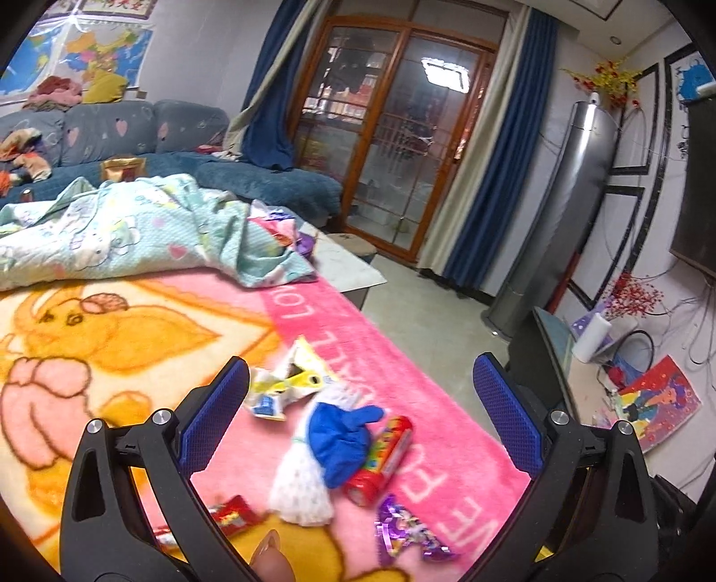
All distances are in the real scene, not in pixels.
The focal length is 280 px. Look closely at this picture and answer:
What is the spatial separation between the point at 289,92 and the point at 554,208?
2439 mm

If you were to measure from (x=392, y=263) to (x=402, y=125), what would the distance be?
125.5 cm

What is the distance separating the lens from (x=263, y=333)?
32.8cm

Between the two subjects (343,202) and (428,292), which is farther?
(343,202)

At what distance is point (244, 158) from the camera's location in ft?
6.690

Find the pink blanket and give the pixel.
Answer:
(112, 340)

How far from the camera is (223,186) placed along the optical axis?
1590 millimetres

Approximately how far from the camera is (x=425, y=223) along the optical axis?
89.83 inches

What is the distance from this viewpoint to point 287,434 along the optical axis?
0.719 feet

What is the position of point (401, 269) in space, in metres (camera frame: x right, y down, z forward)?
(0.361, -0.127, 2.247)

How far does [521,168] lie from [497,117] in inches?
16.29

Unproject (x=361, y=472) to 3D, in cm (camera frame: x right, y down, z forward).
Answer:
(0.3, 14.4, 17.7)

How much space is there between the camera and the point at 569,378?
0.688 metres

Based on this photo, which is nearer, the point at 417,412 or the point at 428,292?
the point at 417,412

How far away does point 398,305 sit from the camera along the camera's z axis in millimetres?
1708

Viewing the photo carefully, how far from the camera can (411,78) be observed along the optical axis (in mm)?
1941

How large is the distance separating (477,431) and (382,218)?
2.380 metres

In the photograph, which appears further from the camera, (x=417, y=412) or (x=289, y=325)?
(x=289, y=325)
